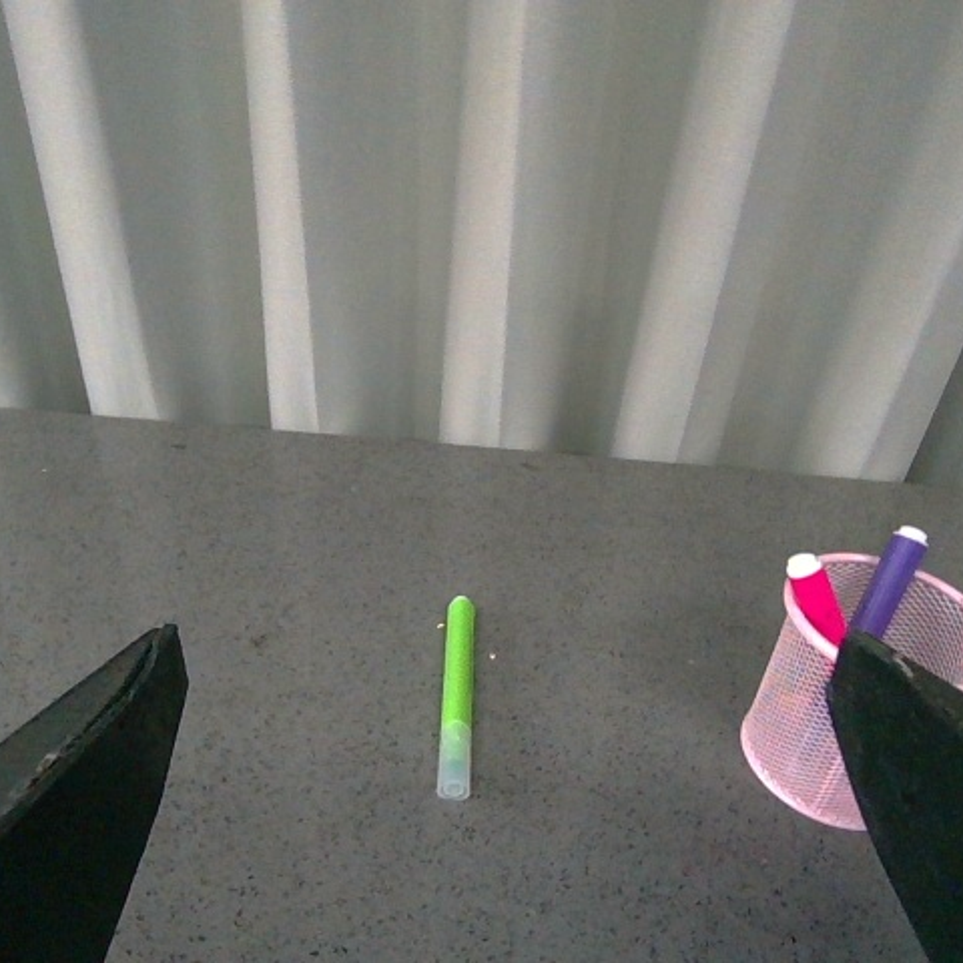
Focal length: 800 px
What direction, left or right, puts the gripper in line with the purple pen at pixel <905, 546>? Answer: Right.
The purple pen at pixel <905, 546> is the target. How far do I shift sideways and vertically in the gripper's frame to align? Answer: Right by 7.6in, down by 4.6in.
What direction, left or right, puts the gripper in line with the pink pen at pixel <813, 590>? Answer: Right.
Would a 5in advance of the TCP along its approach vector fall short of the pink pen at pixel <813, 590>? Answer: Yes.
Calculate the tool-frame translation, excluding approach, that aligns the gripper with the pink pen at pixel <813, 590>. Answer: Right by 6.6in, down by 6.0in.
